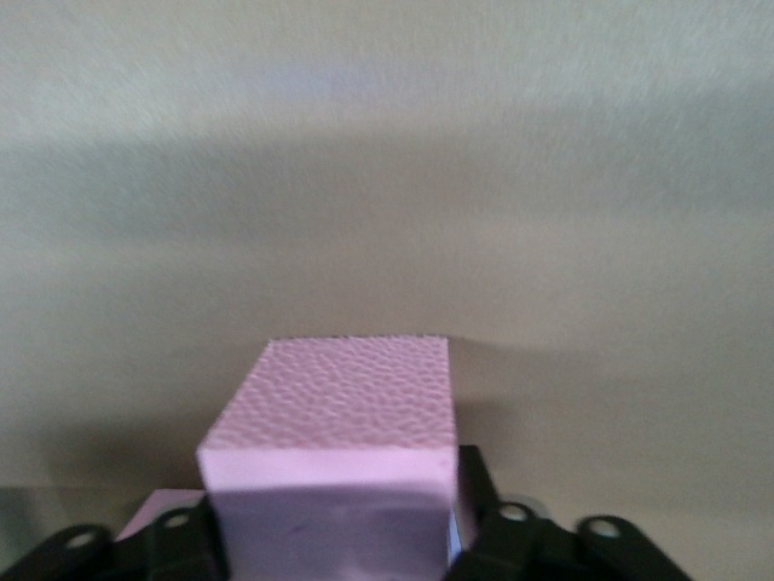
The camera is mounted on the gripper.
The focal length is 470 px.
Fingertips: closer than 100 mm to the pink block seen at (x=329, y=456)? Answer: Yes.
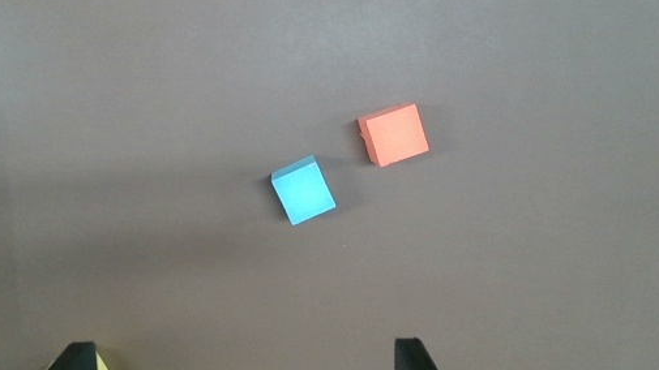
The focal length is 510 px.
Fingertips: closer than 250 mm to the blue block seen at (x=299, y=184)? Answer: No.
